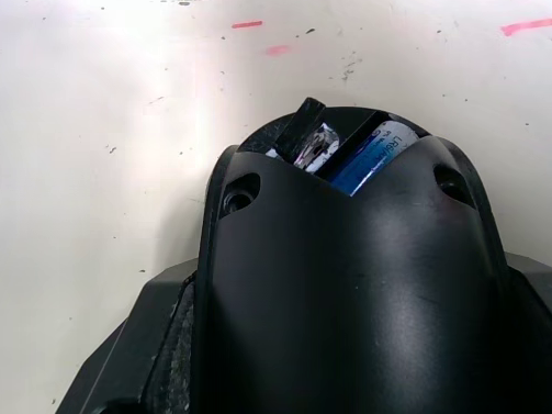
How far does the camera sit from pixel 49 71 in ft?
0.507

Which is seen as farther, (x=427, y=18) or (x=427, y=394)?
(x=427, y=18)

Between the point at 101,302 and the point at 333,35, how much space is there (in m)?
0.110

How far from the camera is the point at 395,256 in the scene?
0.244ft

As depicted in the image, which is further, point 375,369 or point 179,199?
point 179,199

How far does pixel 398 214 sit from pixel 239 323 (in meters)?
0.034

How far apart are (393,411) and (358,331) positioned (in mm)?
13

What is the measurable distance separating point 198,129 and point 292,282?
72mm

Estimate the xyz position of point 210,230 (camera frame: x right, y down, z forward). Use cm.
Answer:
(-1.3, 0.5, 8.4)

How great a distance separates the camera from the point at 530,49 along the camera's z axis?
132mm

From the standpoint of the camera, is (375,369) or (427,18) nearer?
(375,369)

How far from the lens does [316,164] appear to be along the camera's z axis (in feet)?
0.308

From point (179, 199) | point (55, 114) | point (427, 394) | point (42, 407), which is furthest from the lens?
point (55, 114)

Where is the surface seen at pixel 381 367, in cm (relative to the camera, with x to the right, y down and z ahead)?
(1.7, 2.6, 6.7)

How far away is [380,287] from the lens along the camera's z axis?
72mm

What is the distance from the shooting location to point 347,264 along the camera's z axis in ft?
0.244

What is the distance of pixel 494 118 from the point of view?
0.119 meters

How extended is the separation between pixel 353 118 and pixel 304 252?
1.67 inches

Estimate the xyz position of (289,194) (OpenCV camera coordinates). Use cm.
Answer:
(0.3, -0.2, 8.2)

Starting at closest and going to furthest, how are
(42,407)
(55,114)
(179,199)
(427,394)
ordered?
(427,394) < (42,407) < (179,199) < (55,114)

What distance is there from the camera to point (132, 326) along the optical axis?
2.63 inches

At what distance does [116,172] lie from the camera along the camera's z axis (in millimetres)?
124

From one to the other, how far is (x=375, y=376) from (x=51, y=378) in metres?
0.071
